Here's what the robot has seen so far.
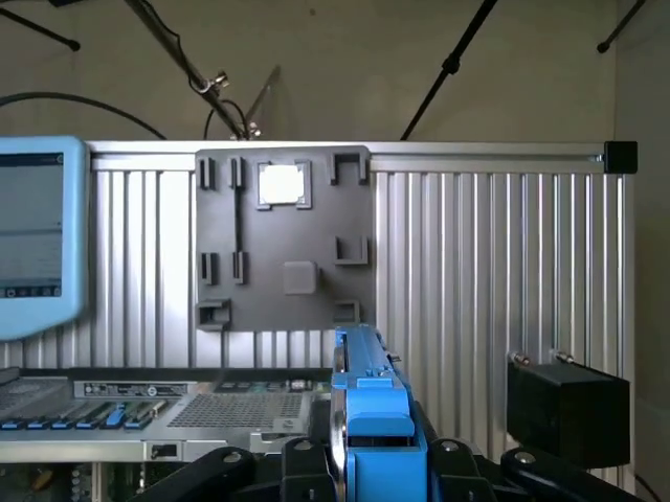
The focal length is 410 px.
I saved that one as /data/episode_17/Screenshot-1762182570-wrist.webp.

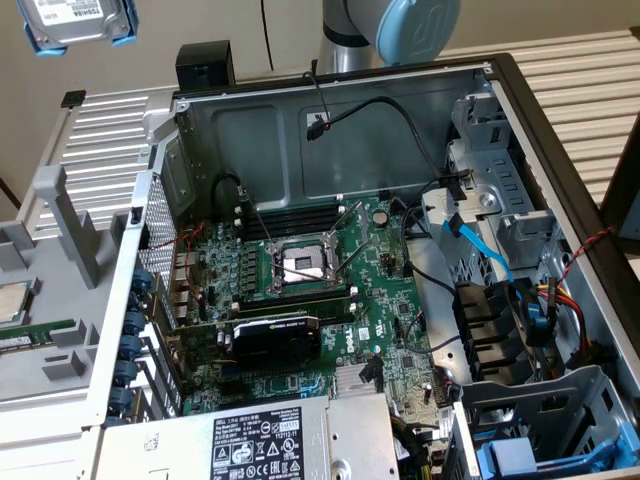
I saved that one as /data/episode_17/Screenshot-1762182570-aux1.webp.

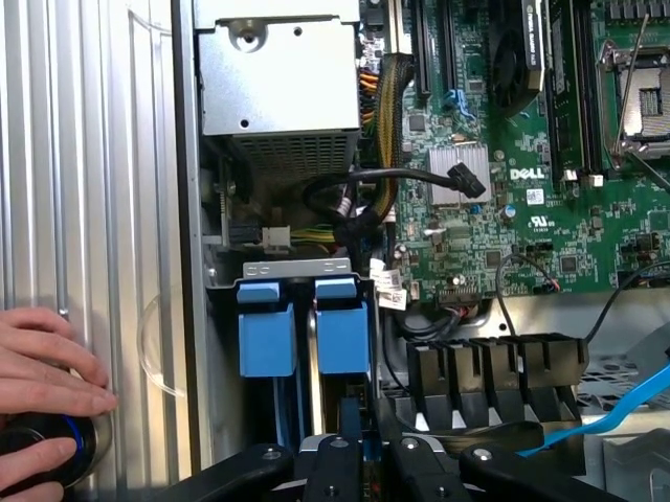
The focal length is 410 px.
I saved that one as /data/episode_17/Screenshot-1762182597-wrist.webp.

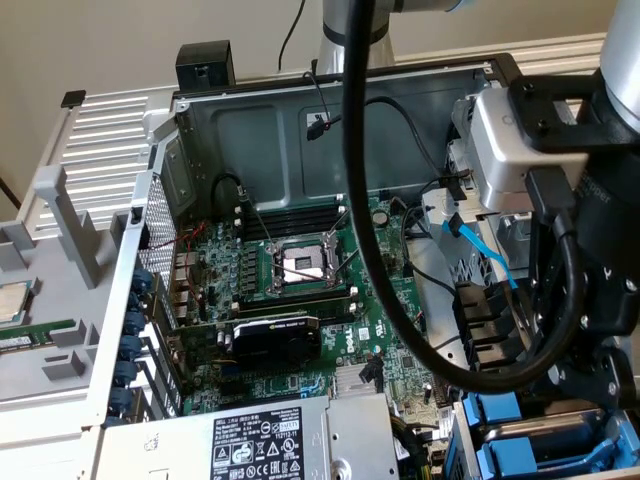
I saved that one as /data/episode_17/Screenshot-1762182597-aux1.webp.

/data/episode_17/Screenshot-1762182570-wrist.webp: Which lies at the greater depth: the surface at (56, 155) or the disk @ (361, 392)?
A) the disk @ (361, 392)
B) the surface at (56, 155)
B
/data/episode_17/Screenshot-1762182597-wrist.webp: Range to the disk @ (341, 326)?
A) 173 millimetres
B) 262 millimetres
A
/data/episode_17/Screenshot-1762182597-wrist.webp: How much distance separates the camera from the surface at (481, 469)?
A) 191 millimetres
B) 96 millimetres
B
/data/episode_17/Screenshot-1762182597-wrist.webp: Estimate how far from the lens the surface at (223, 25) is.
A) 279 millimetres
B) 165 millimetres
B
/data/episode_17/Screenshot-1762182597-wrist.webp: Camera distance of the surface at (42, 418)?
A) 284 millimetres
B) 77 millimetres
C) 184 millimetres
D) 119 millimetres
A
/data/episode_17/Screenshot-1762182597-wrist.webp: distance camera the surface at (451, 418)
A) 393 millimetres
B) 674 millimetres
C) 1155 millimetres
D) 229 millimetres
D
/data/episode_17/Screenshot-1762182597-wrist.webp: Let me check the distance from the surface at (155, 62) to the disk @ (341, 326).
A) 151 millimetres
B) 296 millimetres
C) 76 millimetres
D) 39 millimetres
B
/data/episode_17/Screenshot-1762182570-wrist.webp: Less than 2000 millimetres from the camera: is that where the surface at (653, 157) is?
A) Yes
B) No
A
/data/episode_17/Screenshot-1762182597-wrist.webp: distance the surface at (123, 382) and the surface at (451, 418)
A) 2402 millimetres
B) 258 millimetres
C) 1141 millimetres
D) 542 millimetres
B
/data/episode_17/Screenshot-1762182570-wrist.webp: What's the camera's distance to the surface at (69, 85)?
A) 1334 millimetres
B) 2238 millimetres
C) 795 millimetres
A
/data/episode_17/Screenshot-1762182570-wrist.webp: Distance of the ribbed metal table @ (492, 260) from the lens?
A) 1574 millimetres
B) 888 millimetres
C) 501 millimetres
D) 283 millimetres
C
